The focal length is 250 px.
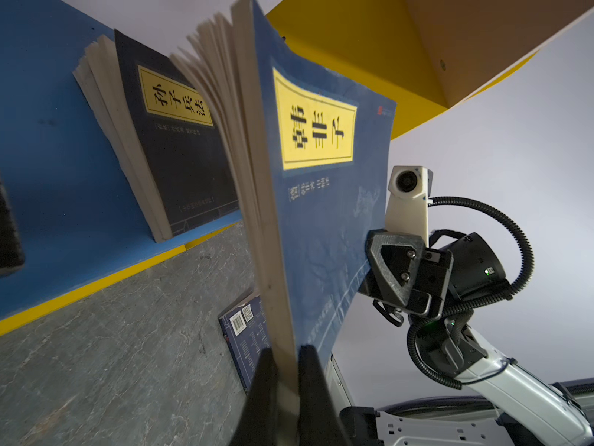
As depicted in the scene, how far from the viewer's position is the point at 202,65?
0.226 feet

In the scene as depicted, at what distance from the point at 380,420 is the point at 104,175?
0.532 m

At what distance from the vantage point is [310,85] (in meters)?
0.106

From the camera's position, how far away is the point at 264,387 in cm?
7.2

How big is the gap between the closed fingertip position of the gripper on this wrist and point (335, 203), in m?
0.081

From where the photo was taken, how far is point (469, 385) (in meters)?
0.325

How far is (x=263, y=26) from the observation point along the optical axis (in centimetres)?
7.1

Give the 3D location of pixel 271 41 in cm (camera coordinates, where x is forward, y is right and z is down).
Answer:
(7.6, -0.8, -5.2)

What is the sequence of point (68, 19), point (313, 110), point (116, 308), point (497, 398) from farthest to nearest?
1. point (497, 398)
2. point (116, 308)
3. point (68, 19)
4. point (313, 110)

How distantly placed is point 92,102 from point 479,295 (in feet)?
1.332

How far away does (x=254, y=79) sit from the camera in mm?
68

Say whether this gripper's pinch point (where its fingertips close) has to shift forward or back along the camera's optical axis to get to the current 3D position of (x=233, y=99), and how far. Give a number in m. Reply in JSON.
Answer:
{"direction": "back", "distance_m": 0.025}

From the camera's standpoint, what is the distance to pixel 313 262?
11.8 cm

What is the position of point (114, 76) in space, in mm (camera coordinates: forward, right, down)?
(157, -122, -91)

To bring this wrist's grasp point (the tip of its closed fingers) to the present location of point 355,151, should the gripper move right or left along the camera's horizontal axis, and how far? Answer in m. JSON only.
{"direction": "right", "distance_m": 0.045}

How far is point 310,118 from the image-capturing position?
10.7 centimetres

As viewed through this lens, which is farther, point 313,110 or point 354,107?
point 354,107

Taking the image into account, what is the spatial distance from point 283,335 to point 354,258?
0.105m

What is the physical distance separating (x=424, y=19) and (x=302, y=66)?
0.237 m

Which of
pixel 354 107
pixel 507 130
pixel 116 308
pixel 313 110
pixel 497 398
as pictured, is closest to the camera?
pixel 313 110

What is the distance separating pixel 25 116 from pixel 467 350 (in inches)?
17.39

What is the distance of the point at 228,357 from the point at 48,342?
24.1 cm

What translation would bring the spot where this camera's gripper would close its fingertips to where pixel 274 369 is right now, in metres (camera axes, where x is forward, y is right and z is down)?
(-0.013, -0.001, -0.006)

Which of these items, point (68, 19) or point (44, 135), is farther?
point (68, 19)

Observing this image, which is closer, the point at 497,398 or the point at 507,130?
the point at 497,398

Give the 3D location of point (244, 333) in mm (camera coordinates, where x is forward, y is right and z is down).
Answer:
(441, -93, 183)

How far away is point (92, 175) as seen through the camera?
0.156 meters
